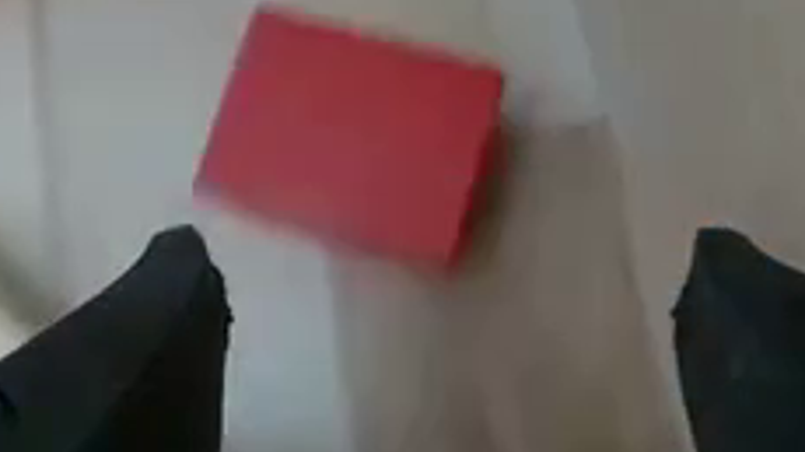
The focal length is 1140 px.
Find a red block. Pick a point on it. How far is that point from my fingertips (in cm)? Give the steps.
Where the fingertips would meet: at (448, 293), depth ≈ 11.0 cm
Red block: at (351, 141), depth ≈ 15.9 cm
Ahead = object depth - fingertip depth = 15.9 - 11.0 = 4.9 cm
Right of the fingertips ≈ -0.9 cm
Down from the fingertips ≈ -1.2 cm
Total distance = √(ahead² + right² + down²) = √(4.9² + (-0.9)² + (-1.2)²) = 5.1 cm
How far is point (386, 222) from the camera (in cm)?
15.5
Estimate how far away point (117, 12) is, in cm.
19.1
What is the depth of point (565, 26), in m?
0.181
